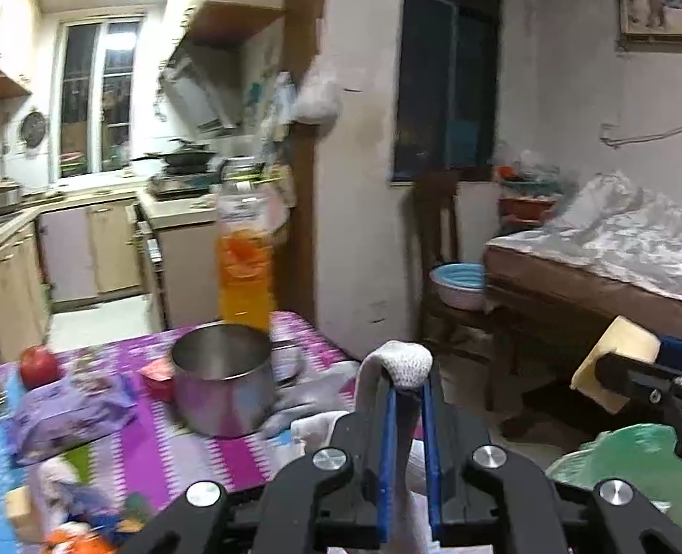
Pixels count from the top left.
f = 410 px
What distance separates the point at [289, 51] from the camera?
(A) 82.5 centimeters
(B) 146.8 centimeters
B
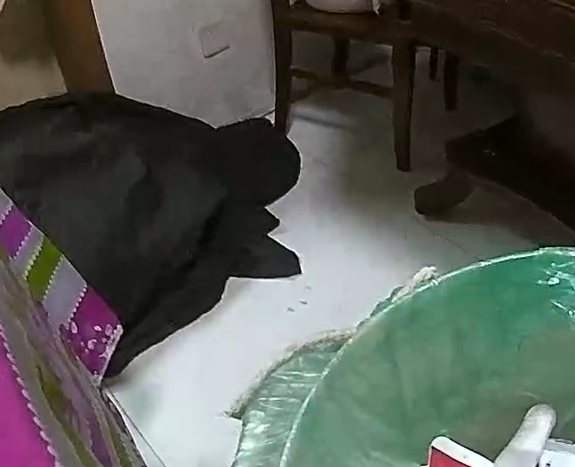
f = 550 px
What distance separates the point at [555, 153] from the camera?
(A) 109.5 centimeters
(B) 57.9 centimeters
A
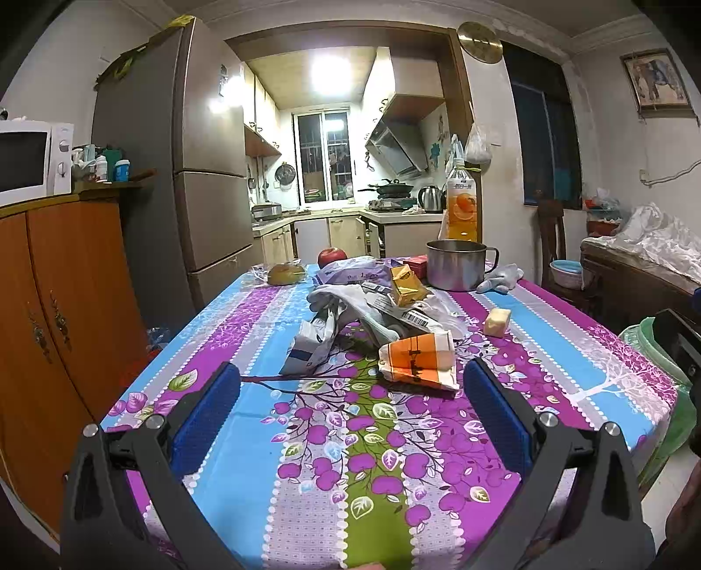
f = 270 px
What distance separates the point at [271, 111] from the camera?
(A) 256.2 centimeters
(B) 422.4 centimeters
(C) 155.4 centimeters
A
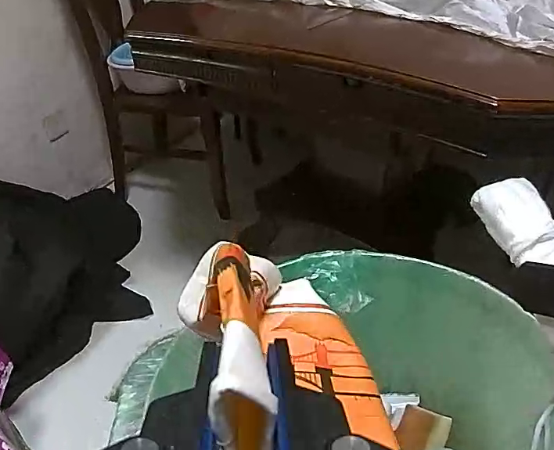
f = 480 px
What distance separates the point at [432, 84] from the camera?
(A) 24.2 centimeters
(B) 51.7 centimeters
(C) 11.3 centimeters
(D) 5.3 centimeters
B
